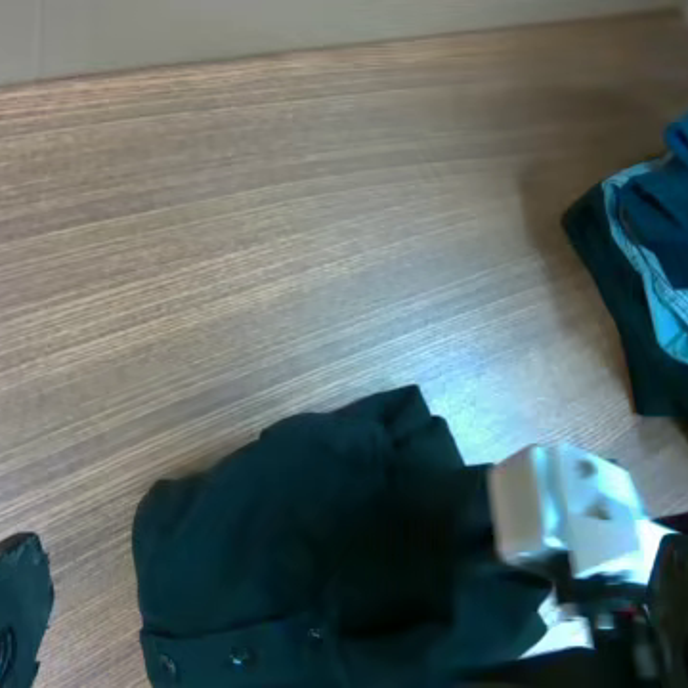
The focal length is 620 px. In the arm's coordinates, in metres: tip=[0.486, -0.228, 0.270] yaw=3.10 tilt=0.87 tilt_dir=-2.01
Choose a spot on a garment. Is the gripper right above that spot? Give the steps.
Garment: pixel (299, 516)
Where the gripper would land: (143, 553)
Offset right in the picture ≈ 0.077 m
Offset up in the picture ≈ 0.019 m
Picture right, in the arm's axes = (cos(yaw), sin(yaw)) = (cos(3.10), sin(3.10)) = (-0.999, 0.042)
Picture up, in the arm's axes = (-sin(yaw), cos(yaw)) = (-0.042, -0.999)
Move = offset right × picture right + offset up × picture up = 0.077 × (-0.999, 0.042) + 0.019 × (-0.042, -0.999) = (-0.078, -0.016) m
Goal = tip + move = (0.486, -0.228) + (-0.078, -0.016) = (0.408, -0.244) m
Length of the move = √((-0.078)² + (-0.016)²) = 0.080 m
Lined up (within 0.02 m)? 0.080 ≥ 0.02, so no
